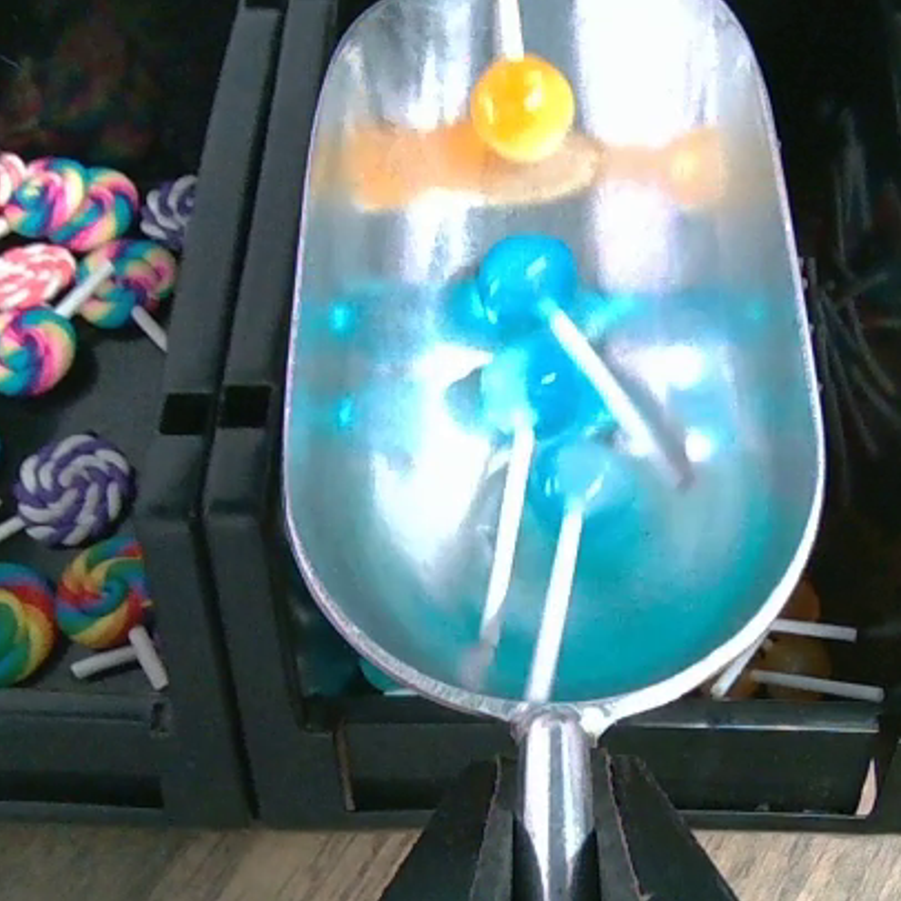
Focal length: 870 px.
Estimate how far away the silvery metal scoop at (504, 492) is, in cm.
9.4
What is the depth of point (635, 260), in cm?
11.3
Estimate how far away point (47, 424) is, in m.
0.212
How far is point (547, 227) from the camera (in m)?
0.117
